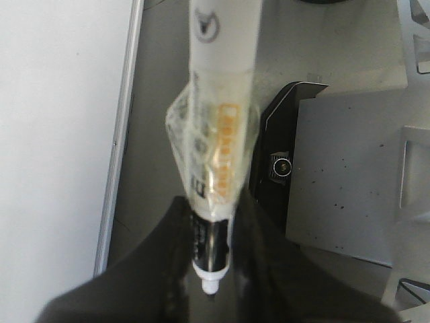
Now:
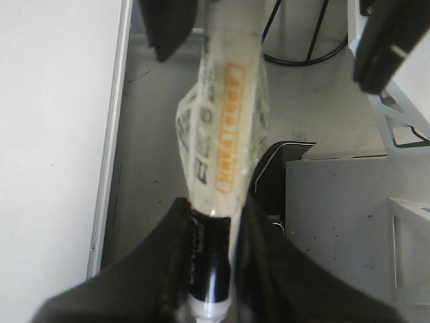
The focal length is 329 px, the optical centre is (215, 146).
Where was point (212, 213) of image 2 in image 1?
moved
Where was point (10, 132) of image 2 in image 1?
[37, 12]
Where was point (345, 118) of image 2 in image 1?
[364, 62]
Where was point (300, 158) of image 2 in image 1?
[314, 97]
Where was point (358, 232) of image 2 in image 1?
[367, 161]
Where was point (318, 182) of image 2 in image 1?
[331, 117]
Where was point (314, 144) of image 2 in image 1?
[330, 84]
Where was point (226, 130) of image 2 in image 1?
moved
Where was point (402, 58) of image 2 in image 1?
moved
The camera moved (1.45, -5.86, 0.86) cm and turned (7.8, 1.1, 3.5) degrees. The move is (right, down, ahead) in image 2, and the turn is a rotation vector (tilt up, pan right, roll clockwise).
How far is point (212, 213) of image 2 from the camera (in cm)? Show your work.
Same point in image 1: it moved, so can't triangulate
Depth ≈ 9.2 cm
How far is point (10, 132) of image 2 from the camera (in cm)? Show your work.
Same point in image 1: (37, 12)
Lens distortion: small
With the camera's turn undone = (37, 12) rotated by (-7.8, -1.1, -3.5) degrees = (30, 71)
Shift in y = 71 - 132 = -61 px
Pixels from centre = 71 - 146 = -75 px
Depth = (focal length · move down - pixels from centre · move ahead) / shift = (329 · (-5.86) - (-75) · 0.86) / (-61) = (-1927.94 - (-64.5)) / (-61) = -1863.44 / (-61) = 30.5 cm
